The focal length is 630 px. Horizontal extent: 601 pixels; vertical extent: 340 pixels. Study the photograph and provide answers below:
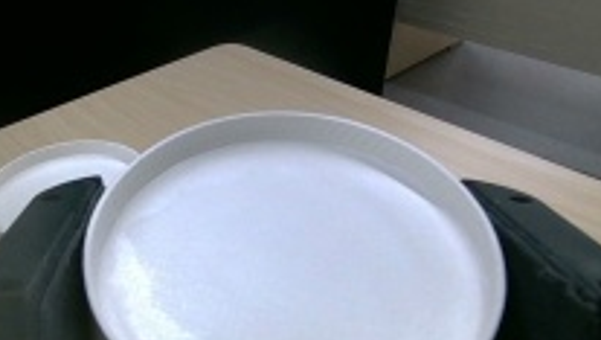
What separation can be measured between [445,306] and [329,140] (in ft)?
0.107

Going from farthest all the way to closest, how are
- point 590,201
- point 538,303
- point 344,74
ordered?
point 344,74, point 590,201, point 538,303

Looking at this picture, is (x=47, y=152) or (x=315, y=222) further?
(x=47, y=152)

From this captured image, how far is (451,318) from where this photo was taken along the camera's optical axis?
3.09 inches

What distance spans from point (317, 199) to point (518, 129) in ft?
5.938

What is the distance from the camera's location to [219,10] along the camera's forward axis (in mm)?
1082

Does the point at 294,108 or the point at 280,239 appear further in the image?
the point at 294,108

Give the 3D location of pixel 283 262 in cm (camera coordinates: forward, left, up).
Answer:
(8.4, 0.3, -1.2)

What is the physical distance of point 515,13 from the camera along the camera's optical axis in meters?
1.669

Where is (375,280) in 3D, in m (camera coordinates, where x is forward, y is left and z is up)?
(0.082, -0.009, -0.014)

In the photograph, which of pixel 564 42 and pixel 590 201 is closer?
pixel 590 201

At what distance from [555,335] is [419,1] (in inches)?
73.75

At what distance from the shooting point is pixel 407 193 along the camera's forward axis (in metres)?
0.095

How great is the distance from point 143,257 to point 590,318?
0.053 m

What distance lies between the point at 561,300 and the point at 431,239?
18 millimetres

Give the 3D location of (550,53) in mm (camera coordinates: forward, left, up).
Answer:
(1649, -608, 286)

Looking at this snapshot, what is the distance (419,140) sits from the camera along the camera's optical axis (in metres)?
0.507

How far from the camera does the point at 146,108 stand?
564 mm

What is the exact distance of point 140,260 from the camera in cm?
8.2

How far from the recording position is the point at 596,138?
1725 mm

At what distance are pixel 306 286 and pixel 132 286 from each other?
22 millimetres

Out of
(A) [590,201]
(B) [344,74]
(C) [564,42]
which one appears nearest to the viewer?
(A) [590,201]

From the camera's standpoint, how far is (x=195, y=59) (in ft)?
2.153
